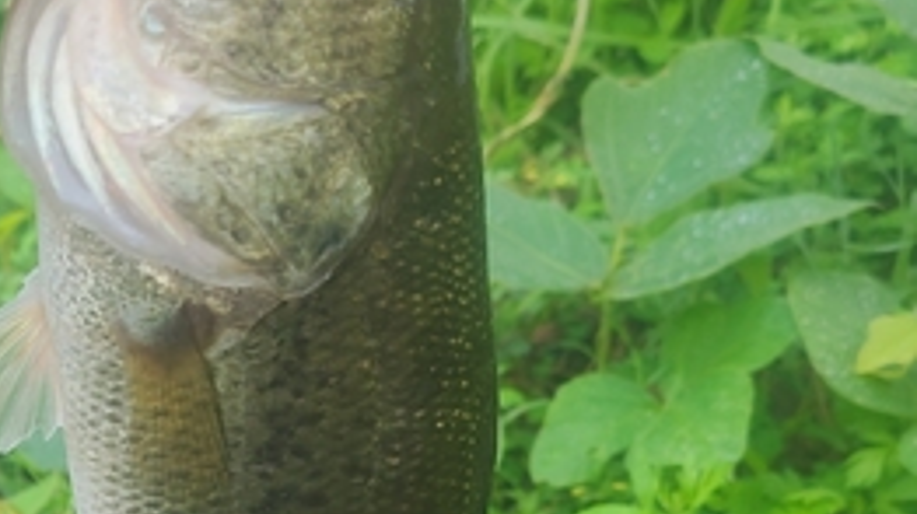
Q1. What's the camera depth reading for the broad green leaf at (722, 239) in centimeters? No need to be exact. Use a full sentence.
A1. The image puts the broad green leaf at (722, 239) at a depth of 55 cm.

Q2. Estimate the distance between the camera and the fish at (246, 351). (in centimeters) No need to be exact. Use a full sentence.
A2. In camera coordinates, the fish at (246, 351) has a depth of 39 cm.

Q3. How far are the fish at (246, 351) and the broad green leaf at (722, 239) from each other in centimeters? No need to be exact. Use a full sentence.
A3. The distance of the fish at (246, 351) from the broad green leaf at (722, 239) is about 21 cm.

